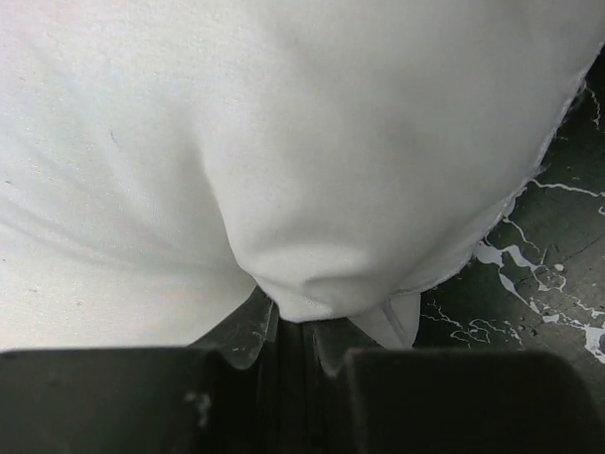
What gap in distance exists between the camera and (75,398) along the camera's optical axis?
31 millimetres

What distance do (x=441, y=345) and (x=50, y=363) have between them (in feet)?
0.78

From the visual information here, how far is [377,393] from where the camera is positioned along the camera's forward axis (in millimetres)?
31

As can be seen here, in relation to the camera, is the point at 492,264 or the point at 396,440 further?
the point at 492,264

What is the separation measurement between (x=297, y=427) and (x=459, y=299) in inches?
6.65

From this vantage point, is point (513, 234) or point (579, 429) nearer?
point (579, 429)

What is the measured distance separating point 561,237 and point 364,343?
0.18 m

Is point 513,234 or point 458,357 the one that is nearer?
point 458,357

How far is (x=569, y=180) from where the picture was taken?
208 mm

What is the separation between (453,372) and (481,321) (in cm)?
21.9

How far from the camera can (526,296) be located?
0.22 m

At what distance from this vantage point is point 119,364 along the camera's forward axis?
32mm

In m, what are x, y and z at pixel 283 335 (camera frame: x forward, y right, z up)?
(0.094, -0.005, -0.026)

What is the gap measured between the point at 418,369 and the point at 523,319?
22.1 cm

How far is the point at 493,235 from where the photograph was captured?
223mm

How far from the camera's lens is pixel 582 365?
20.6 cm

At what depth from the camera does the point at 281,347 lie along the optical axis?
9.2cm

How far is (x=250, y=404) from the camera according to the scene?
0.159 feet

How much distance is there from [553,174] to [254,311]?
0.19m

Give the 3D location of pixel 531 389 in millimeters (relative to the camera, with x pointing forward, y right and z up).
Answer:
(31, 19, -13)

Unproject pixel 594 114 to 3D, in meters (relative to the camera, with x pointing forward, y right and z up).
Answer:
(0.203, 0.153, 0.059)
